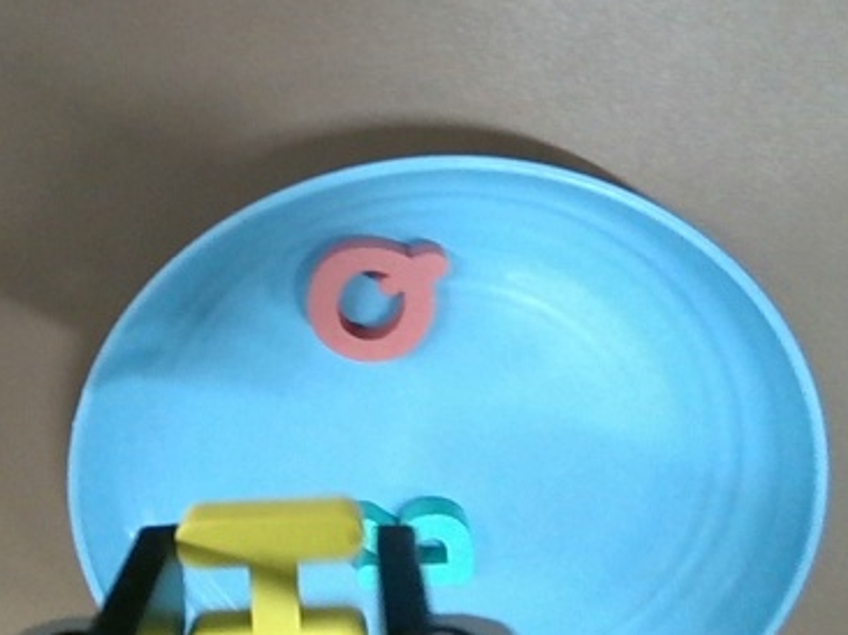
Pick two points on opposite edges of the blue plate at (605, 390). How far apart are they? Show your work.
Physical size ≈ 18.2 cm
Opposite edges: (105, 344), (826, 468)
Apparent size = √((826 − 105)² + (468 − 344)²) = 732 px
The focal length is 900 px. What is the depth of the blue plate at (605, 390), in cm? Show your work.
Depth = focal length × physical size / apparent size = 900 × 18.2 / 732 = 22.4 cm
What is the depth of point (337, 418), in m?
0.248
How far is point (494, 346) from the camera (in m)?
0.240
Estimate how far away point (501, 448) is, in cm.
25.0
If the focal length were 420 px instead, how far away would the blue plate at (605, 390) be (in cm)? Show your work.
Depth = focal length × physical size / apparent size = 420 × 18.2 / 732 = 10.4 cm
